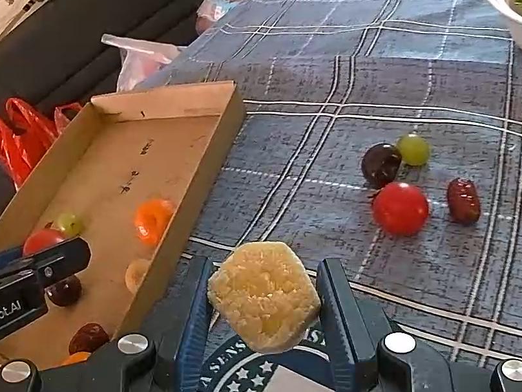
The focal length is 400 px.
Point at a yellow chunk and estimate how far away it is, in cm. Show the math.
Location: (264, 291)
Edges: (232, 326), (302, 265)
Span in the image = √((302 - 232)² + (326 - 265)²) = 93 px
Actual span ≈ 2.6 cm
Distance = focal length × actual span / span in the image = 400 × 2.6 / 93 = 11.2 cm
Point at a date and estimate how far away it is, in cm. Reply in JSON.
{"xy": [462, 195], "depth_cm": 21.7}
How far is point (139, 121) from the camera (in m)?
0.44
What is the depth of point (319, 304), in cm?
10.3
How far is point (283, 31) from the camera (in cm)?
48.4
